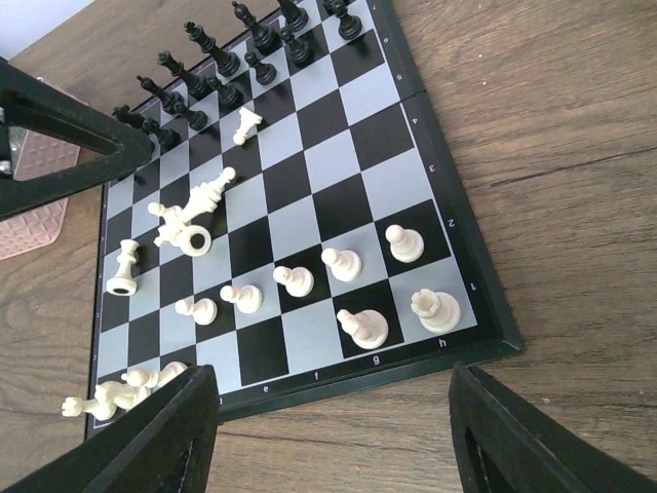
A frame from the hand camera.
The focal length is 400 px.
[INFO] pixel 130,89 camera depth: 41 centimetres
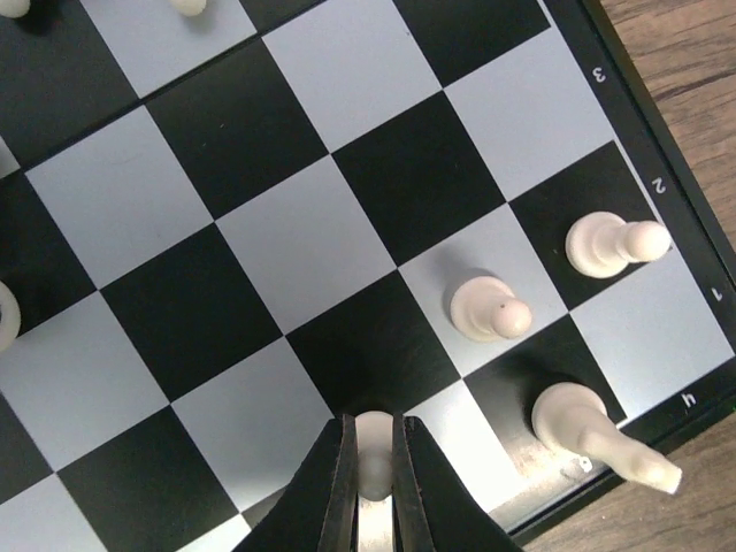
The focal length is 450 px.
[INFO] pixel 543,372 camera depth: 11 centimetres
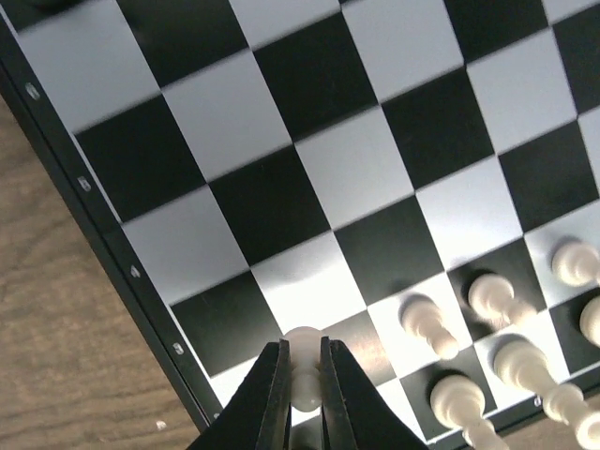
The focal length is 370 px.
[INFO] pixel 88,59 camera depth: 11 centimetres
